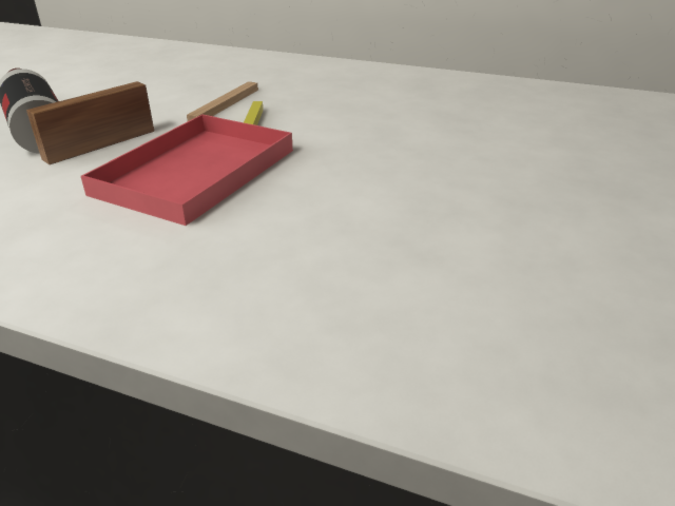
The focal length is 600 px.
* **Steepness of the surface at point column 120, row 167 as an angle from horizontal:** 90°
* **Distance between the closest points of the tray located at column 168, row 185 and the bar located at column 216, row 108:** 2.2 cm
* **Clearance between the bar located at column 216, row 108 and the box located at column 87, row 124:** 3.9 cm
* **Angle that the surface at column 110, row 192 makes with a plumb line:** 0°
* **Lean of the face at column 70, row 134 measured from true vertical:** 0°
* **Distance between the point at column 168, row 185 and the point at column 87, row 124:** 12.4 cm
